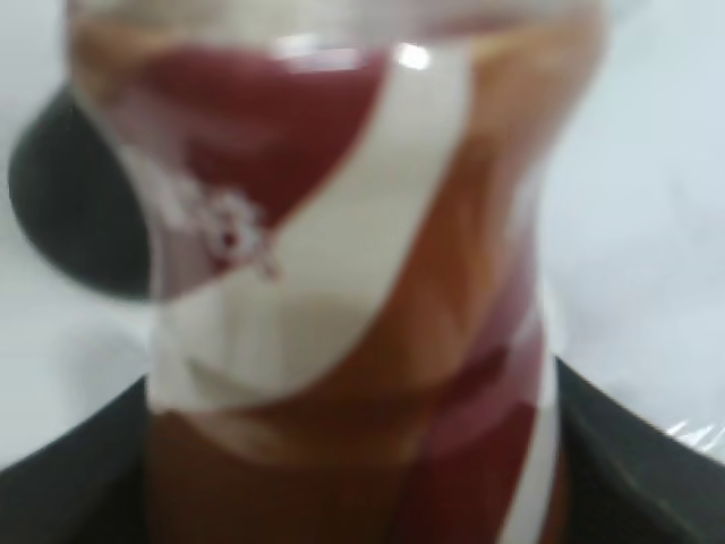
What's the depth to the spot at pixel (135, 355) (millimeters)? Depth: 152 millimeters.
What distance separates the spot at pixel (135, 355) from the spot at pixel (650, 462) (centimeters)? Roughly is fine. Approximately 13 centimeters.
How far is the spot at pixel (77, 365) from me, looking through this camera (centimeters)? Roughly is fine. That's 14 centimeters.
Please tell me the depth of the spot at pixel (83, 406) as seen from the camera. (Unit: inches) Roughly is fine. About 5 inches.
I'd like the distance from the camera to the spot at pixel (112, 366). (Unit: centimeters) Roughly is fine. The depth is 15 centimeters.
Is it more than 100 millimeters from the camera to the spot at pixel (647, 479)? No
